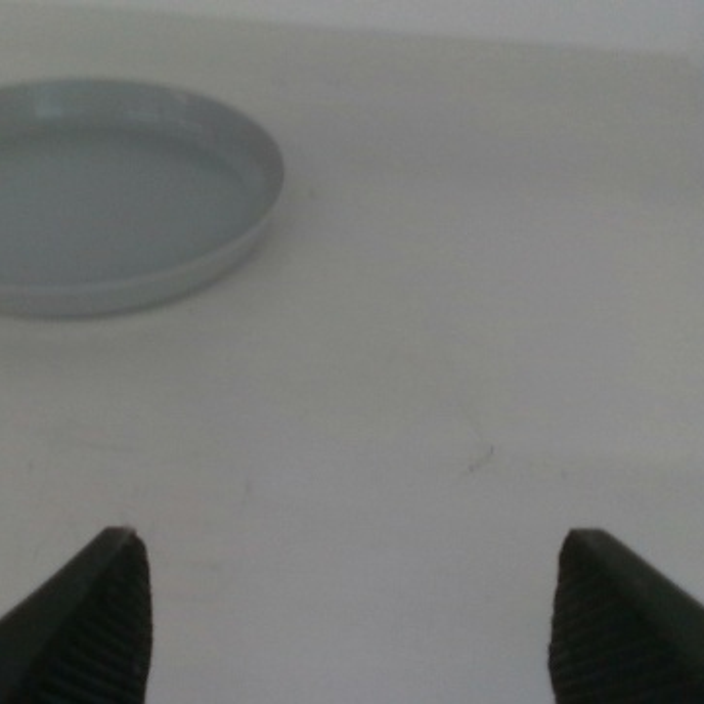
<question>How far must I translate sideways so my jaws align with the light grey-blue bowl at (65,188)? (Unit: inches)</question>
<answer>left by 4.8 in</answer>
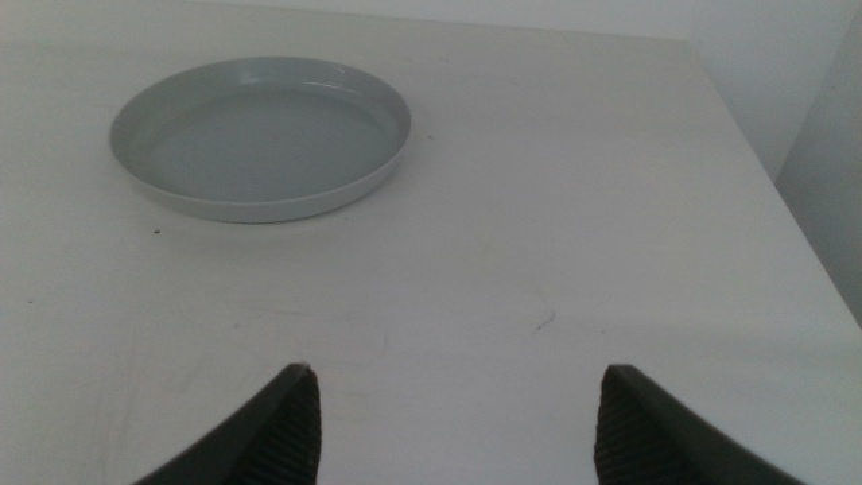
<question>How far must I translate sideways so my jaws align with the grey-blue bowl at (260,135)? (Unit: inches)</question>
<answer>left by 4.9 in</answer>
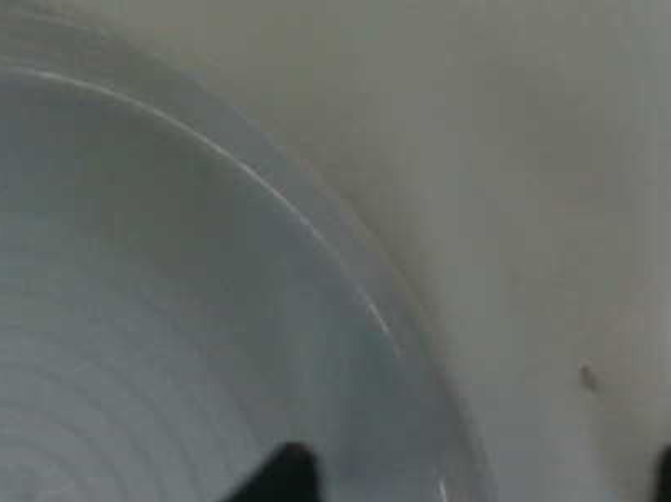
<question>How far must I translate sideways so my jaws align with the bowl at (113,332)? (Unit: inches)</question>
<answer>left by 2.7 in</answer>
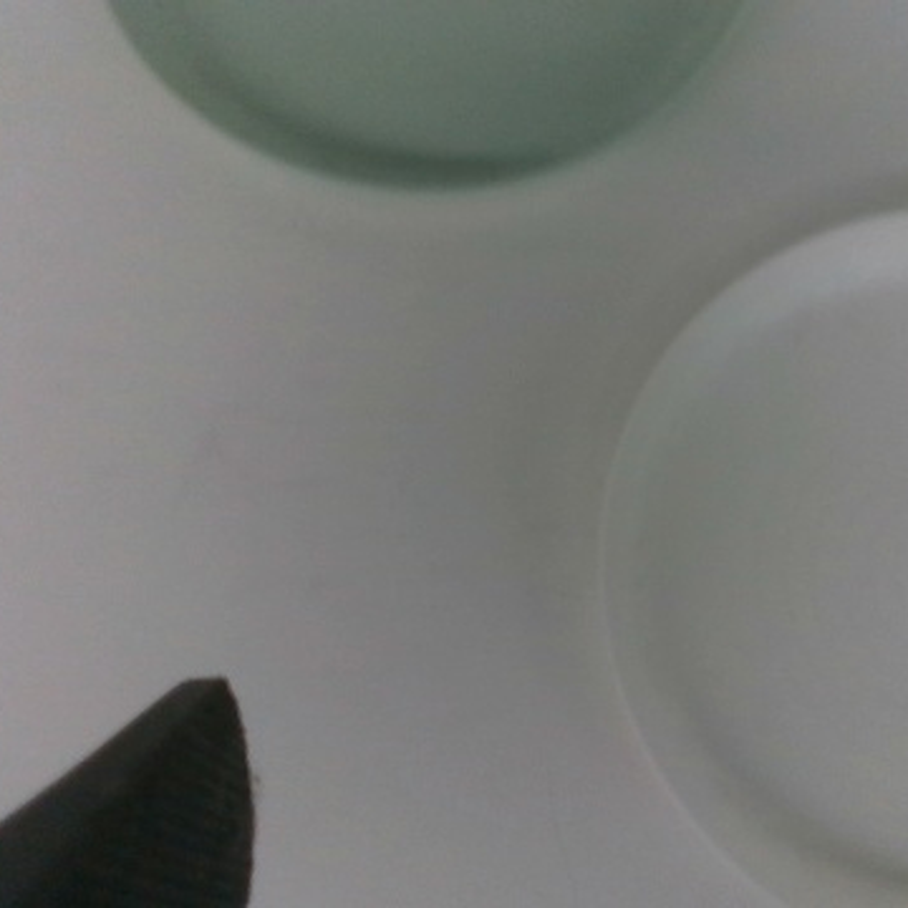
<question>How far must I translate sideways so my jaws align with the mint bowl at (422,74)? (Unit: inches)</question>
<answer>left by 1.7 in</answer>
